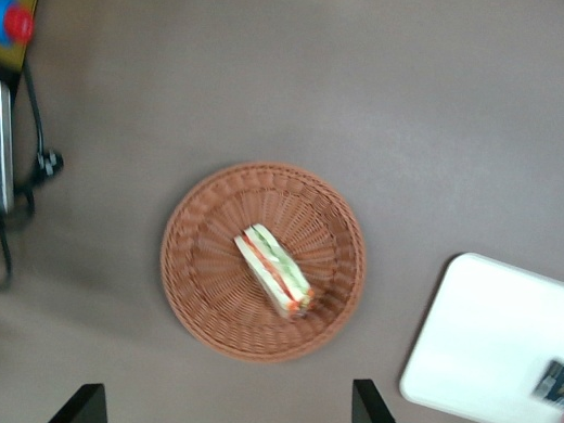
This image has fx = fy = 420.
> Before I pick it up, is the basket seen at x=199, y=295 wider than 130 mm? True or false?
true
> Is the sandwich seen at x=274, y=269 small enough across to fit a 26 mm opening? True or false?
false
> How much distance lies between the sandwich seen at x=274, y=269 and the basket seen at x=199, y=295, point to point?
152 mm
